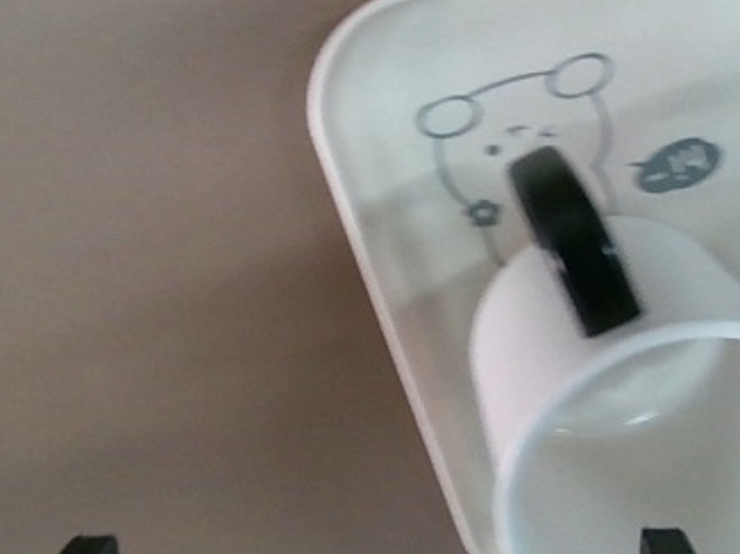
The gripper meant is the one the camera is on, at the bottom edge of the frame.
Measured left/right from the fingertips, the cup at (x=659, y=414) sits 87 mm right.
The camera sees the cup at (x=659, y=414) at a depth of 311 mm.
